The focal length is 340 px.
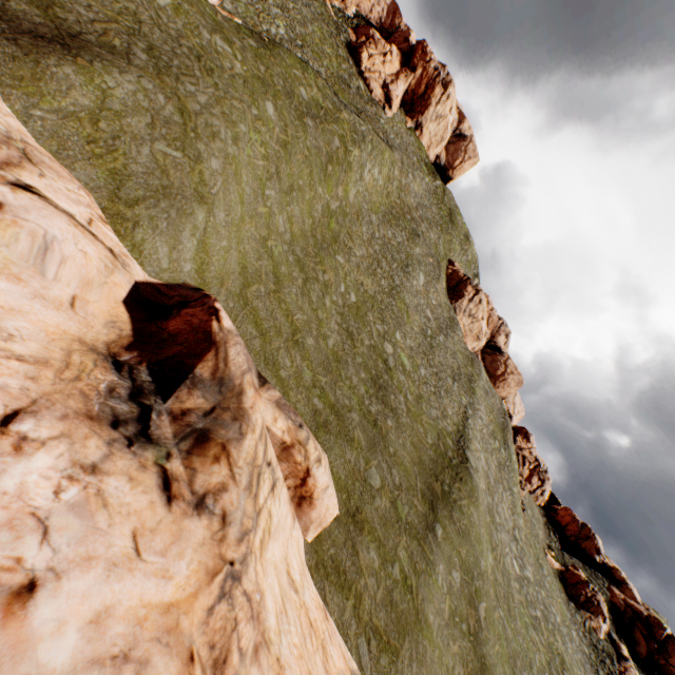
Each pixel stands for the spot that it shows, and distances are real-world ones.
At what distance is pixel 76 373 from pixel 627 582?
235ft

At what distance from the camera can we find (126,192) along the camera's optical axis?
39.5 feet

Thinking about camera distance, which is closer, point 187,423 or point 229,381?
point 187,423

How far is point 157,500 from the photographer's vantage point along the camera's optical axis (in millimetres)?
7707

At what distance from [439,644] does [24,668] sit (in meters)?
19.6

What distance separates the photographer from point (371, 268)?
34.3m

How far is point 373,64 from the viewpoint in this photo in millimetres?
56344

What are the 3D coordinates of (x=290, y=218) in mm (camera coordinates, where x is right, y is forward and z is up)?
(-3253, 23391, 8223)

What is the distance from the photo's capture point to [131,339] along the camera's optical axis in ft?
33.6

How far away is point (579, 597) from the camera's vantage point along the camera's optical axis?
136 ft

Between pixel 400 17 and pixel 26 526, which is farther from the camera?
pixel 400 17

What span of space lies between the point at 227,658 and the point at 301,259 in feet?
67.8

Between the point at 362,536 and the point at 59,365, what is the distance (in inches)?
580

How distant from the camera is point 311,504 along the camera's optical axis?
535 inches

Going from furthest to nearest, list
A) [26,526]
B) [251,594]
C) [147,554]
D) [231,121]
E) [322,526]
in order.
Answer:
[231,121]
[322,526]
[251,594]
[147,554]
[26,526]

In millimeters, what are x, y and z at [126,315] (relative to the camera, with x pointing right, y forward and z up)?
(-6613, 10555, 676)

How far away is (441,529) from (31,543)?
2276 centimetres

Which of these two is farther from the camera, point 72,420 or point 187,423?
point 187,423

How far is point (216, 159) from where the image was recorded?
15938 mm

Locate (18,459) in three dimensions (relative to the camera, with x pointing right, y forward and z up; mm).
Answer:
(-5572, 5895, -2128)

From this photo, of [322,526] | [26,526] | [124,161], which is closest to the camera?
[26,526]

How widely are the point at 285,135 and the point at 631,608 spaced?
6848 cm

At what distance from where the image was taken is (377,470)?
20.4 m
